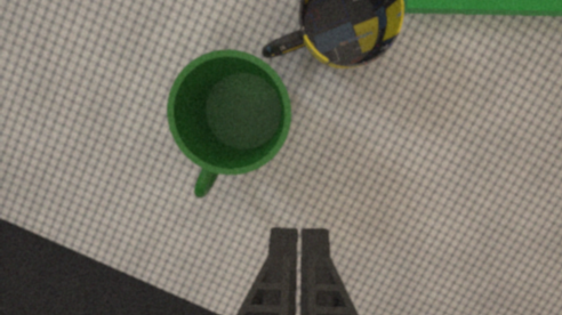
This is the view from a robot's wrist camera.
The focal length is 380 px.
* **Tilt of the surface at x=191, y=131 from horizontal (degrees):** 87
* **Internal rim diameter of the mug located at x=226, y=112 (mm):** 82
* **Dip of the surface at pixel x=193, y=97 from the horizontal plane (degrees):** 87
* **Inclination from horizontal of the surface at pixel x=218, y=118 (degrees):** 0
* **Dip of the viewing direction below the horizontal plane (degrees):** 82
